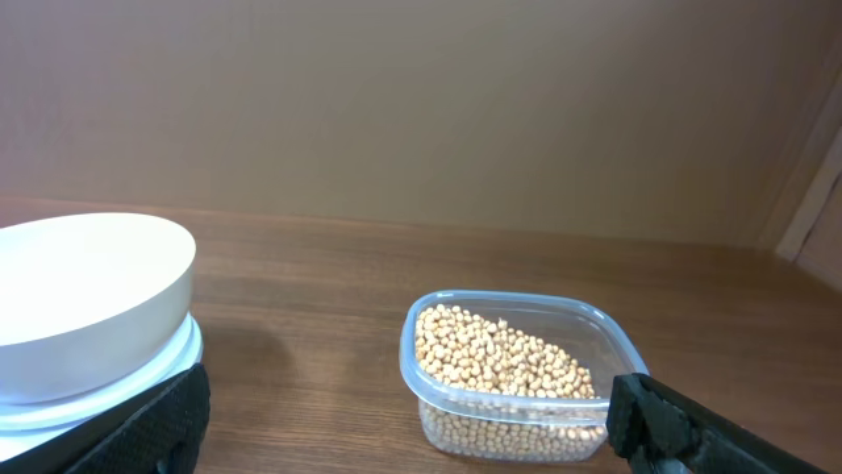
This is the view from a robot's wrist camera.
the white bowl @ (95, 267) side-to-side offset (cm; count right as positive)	-26.8
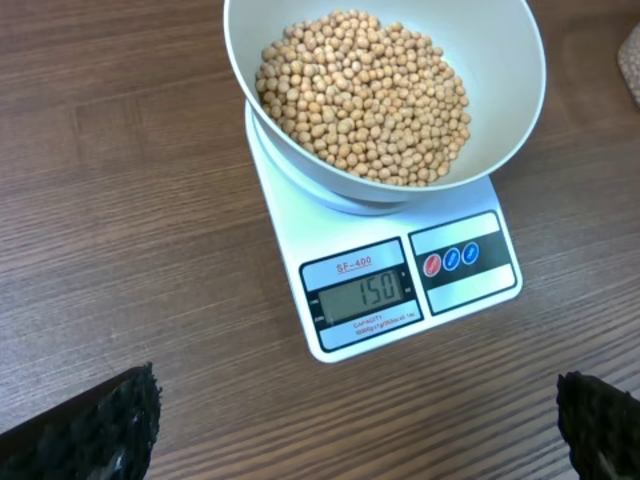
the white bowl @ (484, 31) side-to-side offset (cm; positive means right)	7.1
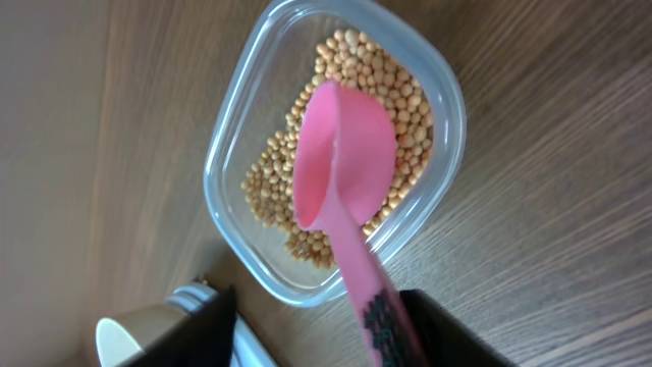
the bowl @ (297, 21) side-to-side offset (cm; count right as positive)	-1.2
